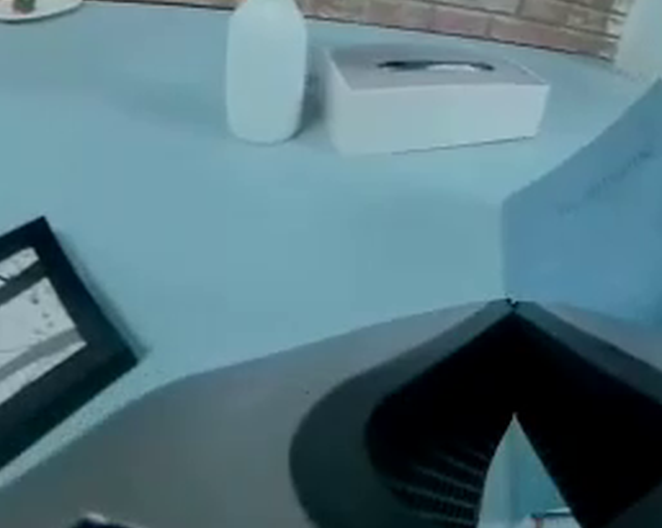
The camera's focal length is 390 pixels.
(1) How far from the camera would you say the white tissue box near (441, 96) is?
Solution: 29.5 centimetres.
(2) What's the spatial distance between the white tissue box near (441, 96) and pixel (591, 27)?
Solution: 63.0 centimetres.
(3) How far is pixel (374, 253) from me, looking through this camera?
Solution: 24.5 centimetres.
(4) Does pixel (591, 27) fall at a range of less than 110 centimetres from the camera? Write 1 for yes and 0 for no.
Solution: 1
